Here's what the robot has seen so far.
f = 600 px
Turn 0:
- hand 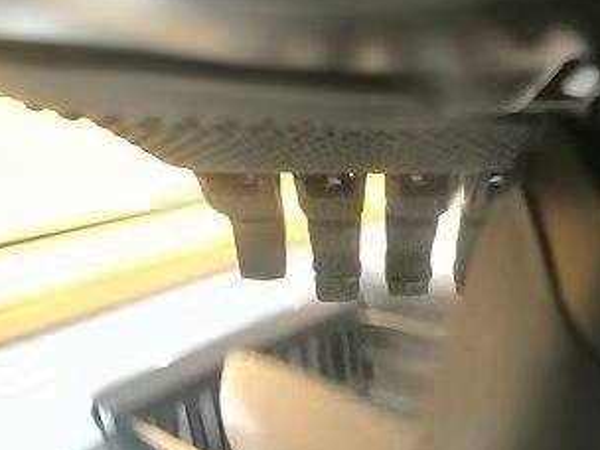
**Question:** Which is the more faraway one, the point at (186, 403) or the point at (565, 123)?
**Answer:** point at (186, 403)

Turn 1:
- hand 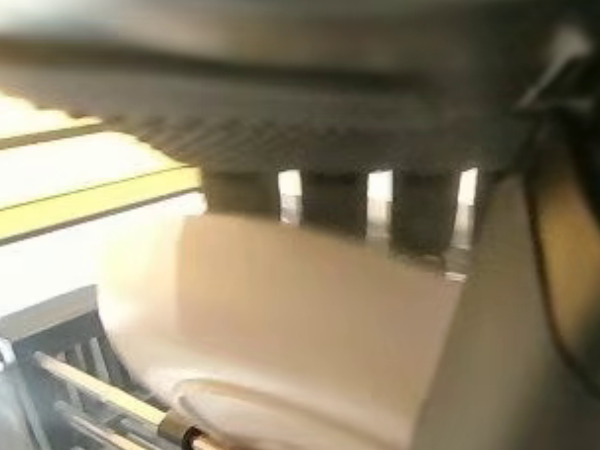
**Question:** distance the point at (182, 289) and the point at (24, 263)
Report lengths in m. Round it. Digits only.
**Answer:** 0.30

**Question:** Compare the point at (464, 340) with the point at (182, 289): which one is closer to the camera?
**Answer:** point at (464, 340)

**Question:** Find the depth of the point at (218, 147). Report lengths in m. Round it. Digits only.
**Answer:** 0.08

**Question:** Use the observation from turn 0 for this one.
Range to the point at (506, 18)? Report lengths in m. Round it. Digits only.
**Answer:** 0.05

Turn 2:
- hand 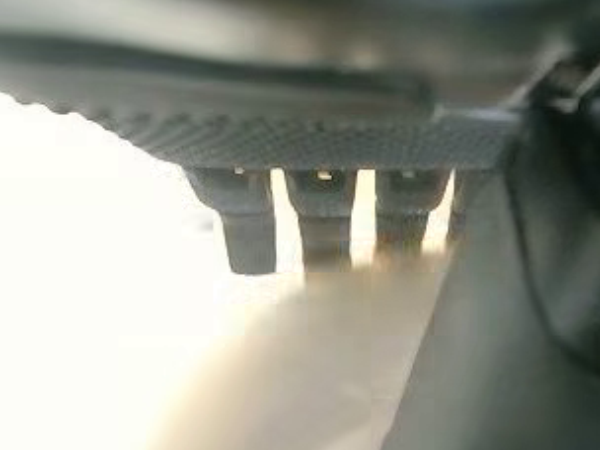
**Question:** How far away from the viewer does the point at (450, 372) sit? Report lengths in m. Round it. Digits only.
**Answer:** 0.06

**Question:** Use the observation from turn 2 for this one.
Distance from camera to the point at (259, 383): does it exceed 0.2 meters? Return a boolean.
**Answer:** false

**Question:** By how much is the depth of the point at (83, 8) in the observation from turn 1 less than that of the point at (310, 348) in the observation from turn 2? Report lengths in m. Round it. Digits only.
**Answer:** 0.09

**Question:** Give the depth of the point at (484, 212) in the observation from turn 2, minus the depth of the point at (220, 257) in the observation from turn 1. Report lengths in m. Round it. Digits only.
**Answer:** -0.04

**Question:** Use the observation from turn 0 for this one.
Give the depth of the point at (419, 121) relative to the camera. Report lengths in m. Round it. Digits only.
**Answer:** 0.06

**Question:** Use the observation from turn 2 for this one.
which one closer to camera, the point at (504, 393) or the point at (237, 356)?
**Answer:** point at (504, 393)

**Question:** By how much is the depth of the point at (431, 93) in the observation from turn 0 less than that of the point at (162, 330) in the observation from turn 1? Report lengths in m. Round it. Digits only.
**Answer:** 0.05

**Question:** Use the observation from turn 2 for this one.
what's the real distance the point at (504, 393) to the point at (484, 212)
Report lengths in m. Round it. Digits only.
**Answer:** 0.02

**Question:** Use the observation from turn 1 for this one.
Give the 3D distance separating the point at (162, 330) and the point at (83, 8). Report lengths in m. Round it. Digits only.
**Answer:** 0.06

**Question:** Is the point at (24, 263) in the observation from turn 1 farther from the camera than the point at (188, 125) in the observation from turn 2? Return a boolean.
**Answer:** true

